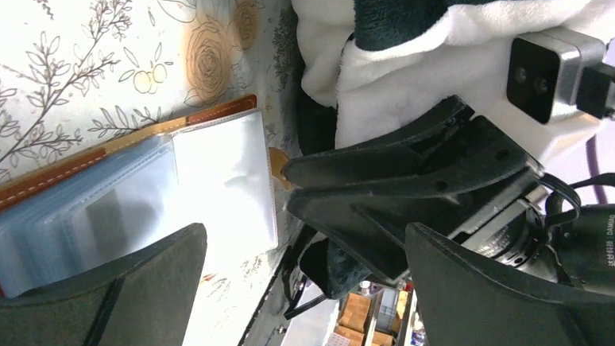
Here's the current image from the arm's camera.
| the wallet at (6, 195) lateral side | left |
